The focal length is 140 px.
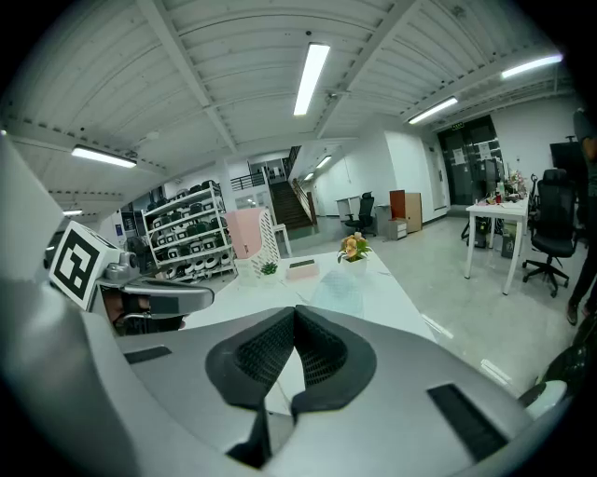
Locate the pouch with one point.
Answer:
(337, 289)

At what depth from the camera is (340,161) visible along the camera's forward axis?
4103 mm

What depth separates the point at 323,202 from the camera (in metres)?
5.014

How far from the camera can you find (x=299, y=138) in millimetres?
3002

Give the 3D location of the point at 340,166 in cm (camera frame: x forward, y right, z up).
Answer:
(417.9, 142.0, 226.5)

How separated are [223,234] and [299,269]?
8.656 feet

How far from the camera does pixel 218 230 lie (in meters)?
2.705

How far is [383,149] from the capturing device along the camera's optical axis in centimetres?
258.4

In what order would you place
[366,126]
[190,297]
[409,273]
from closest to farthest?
1. [190,297]
2. [409,273]
3. [366,126]

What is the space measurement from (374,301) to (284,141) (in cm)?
362.3

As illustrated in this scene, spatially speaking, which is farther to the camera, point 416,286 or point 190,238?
point 190,238

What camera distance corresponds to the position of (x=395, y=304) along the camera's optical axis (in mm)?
286

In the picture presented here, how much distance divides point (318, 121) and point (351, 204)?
2.248m

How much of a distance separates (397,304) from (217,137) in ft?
11.458

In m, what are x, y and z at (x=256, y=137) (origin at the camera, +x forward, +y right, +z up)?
(2.757, -0.931, 2.251)

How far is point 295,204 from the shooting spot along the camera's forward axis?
5106 millimetres

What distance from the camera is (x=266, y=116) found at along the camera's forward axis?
2.125 m

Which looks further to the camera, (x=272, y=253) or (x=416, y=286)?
(x=416, y=286)
